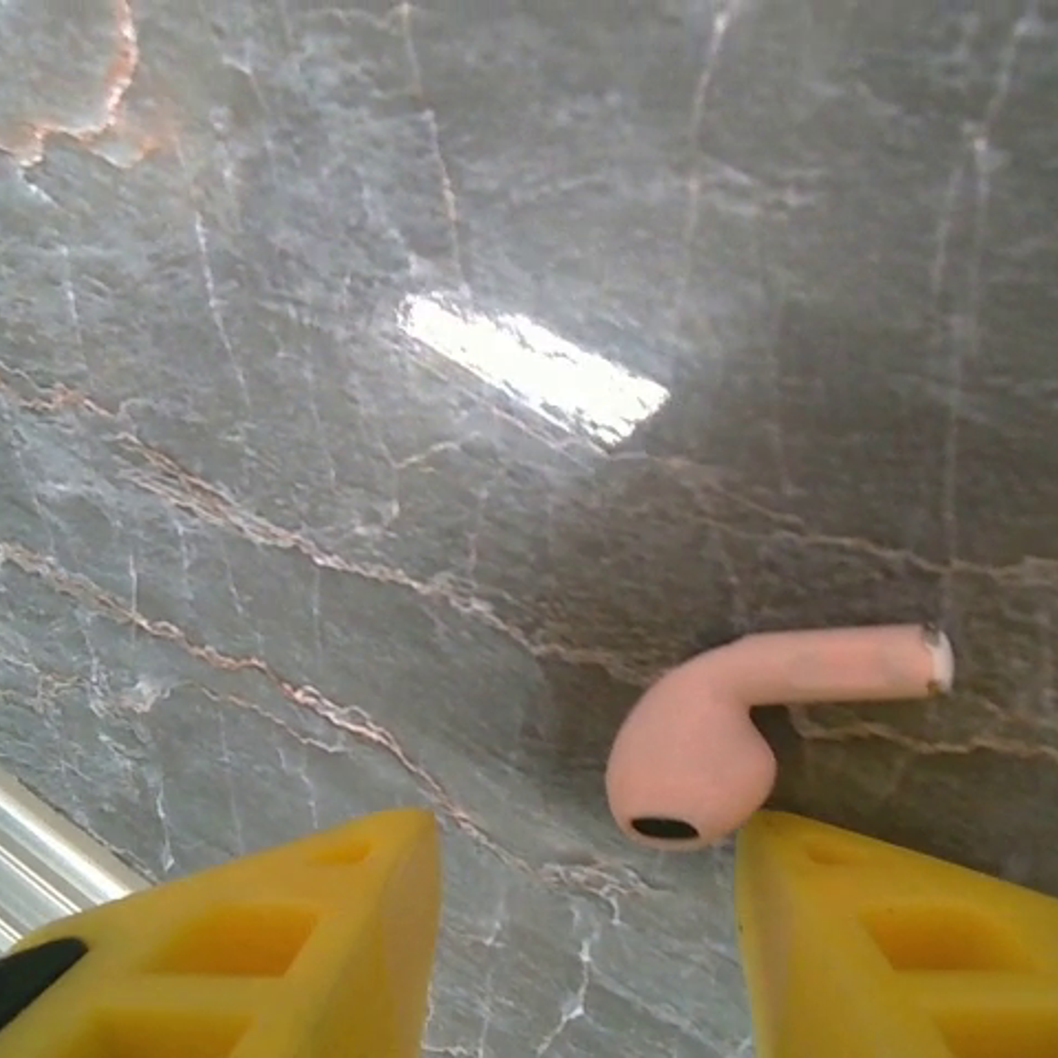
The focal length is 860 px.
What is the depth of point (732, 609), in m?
0.082
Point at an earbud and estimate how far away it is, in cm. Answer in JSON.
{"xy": [691, 772], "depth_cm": 7.4}
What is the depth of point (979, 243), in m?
0.061
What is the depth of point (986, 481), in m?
0.068
